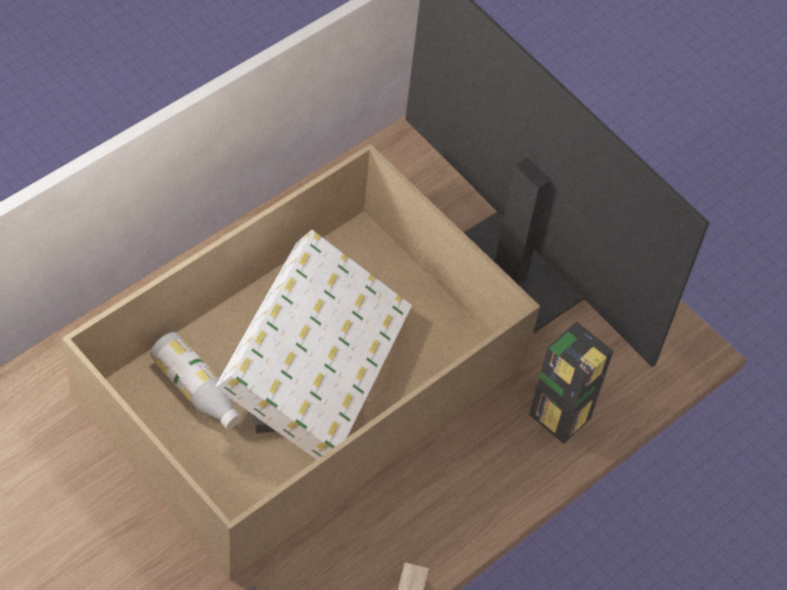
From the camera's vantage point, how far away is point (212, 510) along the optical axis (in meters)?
2.44

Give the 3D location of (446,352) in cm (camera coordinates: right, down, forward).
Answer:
(8.5, 9.3, 281.4)

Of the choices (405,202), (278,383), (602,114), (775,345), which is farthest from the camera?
(602,114)

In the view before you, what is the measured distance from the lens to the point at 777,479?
368.3 centimetres

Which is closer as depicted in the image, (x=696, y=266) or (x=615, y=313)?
(x=615, y=313)

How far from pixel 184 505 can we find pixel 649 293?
75.6 cm

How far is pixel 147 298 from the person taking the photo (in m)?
2.66

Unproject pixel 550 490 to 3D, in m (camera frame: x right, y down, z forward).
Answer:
(0.242, 0.301, 2.691)

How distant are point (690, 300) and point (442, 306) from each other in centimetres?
121.1

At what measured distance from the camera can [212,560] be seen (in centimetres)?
258.3

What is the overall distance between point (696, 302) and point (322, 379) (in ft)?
4.92

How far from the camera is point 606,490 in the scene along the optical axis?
143.27 inches

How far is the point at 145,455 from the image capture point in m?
2.57

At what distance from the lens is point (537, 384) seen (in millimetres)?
2684

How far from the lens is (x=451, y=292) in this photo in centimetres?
286.7

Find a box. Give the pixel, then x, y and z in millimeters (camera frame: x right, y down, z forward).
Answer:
(570, 382), at (264, 130, 2608)

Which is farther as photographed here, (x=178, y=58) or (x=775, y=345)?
(x=178, y=58)

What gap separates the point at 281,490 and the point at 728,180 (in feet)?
6.51
